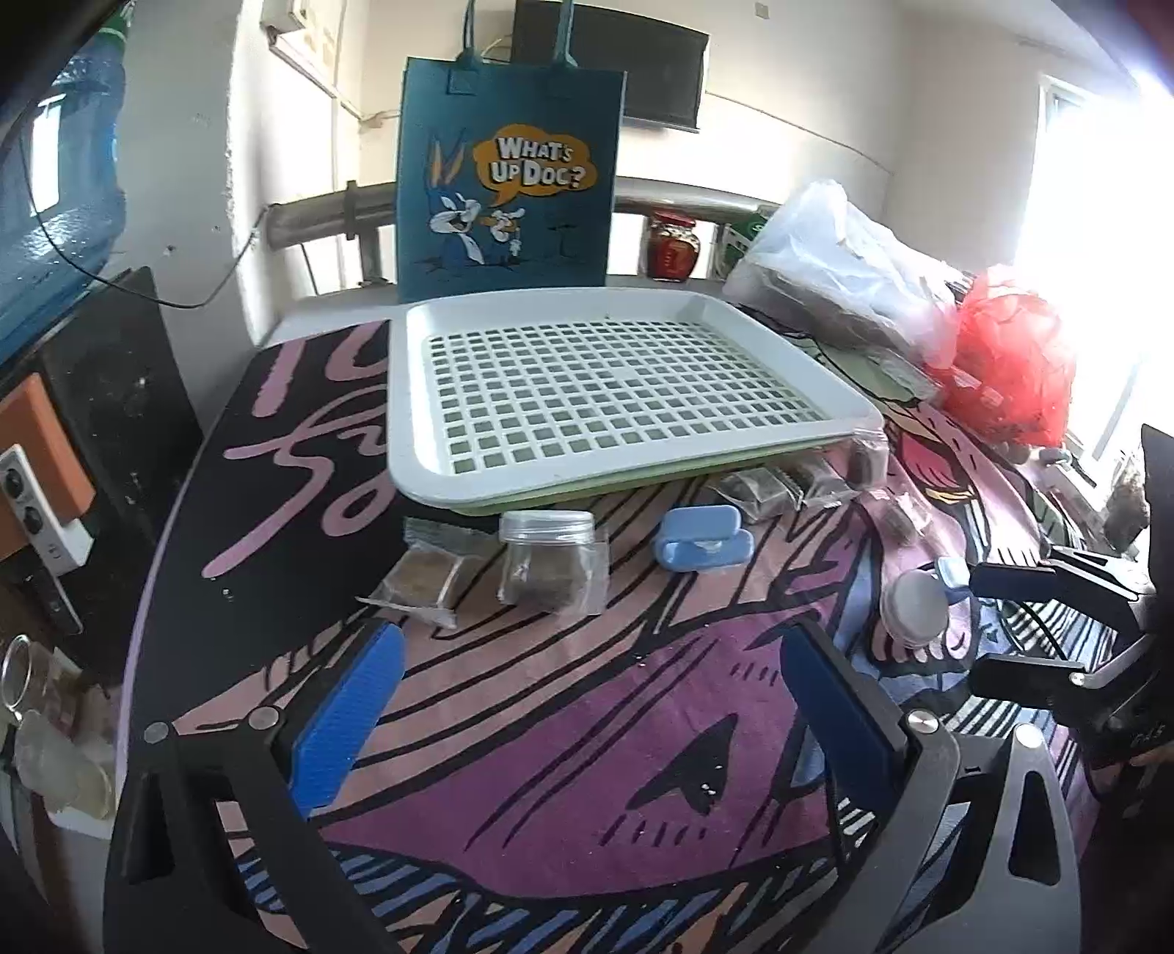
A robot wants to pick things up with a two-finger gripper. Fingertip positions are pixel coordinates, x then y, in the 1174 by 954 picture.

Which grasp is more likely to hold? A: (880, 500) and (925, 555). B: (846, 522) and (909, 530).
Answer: A

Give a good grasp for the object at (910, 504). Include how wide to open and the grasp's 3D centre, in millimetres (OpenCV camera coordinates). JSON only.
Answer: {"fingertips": [[875, 499], [933, 547]], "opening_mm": 51, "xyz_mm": [197, 19, 232]}

